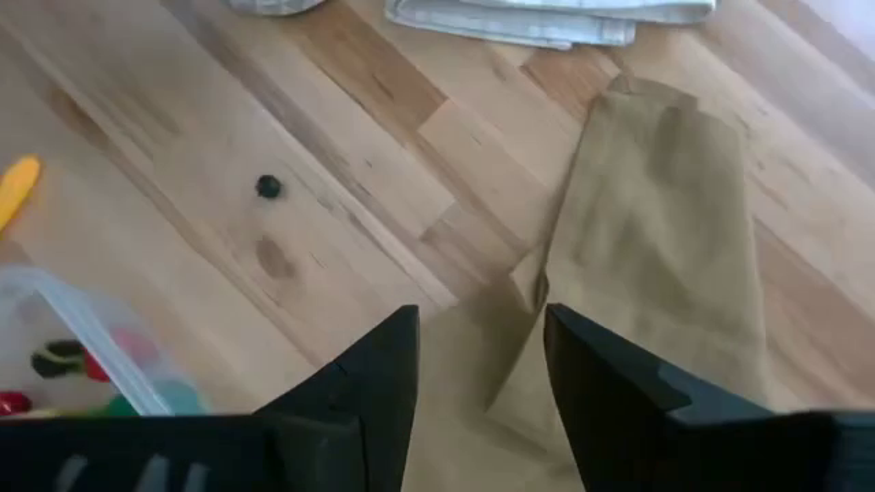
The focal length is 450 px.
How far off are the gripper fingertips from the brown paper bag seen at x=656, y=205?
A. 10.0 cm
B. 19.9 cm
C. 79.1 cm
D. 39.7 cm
B

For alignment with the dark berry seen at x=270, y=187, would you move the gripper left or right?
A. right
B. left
B

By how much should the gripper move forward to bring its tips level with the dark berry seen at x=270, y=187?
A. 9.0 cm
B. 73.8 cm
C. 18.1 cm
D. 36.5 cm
C

